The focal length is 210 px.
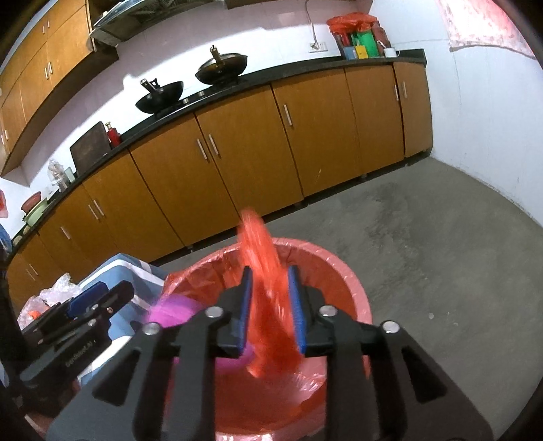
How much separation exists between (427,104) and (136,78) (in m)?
2.08

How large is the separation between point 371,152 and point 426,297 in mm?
883

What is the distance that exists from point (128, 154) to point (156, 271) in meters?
0.69

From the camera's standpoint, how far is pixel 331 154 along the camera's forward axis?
3.493 ft

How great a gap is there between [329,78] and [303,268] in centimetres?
99.4

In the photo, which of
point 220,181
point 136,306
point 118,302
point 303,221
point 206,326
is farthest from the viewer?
point 303,221

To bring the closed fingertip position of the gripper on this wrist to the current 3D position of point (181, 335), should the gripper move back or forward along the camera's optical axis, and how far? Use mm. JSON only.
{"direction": "back", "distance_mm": 67}

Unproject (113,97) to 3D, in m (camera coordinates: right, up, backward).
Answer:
(-1.175, 0.930, -1.016)

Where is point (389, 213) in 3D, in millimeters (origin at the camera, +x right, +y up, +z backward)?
(606, 37, -942)

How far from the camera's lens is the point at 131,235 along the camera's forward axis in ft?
3.40

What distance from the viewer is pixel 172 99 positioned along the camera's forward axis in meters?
0.94

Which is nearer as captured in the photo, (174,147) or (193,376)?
(193,376)

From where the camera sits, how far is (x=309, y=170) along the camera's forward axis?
3.580 feet

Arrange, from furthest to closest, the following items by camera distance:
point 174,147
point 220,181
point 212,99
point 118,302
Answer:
point 220,181, point 174,147, point 212,99, point 118,302

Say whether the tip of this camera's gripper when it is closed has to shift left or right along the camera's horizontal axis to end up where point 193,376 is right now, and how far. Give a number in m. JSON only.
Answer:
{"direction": "left", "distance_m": 0.023}

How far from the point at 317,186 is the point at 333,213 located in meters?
0.18

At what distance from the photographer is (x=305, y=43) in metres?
1.13

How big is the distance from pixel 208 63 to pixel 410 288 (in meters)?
1.42

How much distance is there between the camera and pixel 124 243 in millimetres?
1046

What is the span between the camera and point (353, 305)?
18.0cm

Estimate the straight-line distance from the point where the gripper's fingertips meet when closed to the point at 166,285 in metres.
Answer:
0.23

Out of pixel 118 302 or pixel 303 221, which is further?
pixel 303 221

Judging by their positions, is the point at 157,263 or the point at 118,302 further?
the point at 157,263

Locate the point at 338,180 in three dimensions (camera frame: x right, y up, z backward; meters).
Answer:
(0.401, 0.236, -1.166)

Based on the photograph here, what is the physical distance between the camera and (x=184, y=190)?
99.3 centimetres

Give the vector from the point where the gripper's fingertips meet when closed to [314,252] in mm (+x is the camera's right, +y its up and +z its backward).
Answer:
(54, -2, -126)

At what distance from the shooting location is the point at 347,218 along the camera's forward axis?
1022 mm
